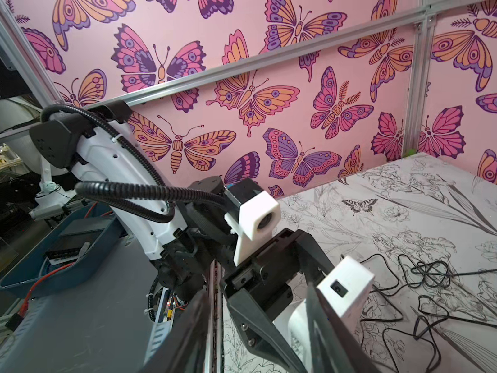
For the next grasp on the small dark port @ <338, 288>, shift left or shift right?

Right.

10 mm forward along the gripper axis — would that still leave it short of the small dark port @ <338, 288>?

Yes.

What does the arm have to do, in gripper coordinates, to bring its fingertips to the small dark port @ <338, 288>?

Right by 58 mm, down by 40 mm and forward by 37 mm.

